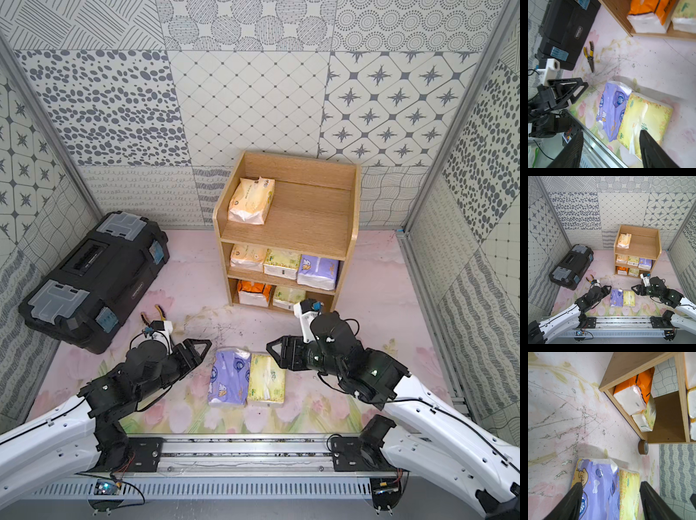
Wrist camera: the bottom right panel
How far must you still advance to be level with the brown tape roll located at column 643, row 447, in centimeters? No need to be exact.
26 cm
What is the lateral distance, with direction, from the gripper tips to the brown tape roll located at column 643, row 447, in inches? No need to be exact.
right: 5 in
